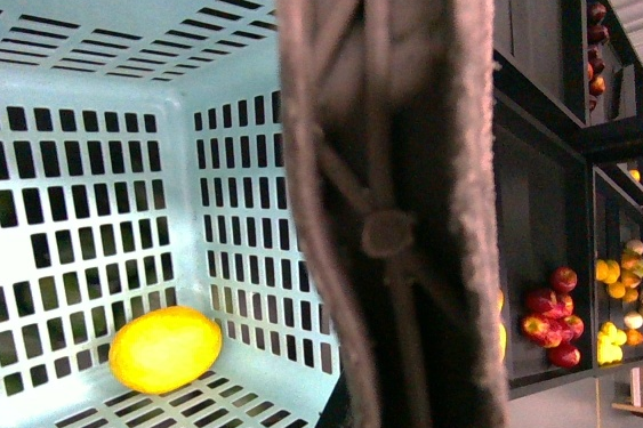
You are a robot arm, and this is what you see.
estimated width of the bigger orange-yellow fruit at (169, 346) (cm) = 7
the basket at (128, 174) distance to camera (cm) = 31
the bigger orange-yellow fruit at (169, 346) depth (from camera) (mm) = 308
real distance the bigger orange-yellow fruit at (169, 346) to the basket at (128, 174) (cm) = 12
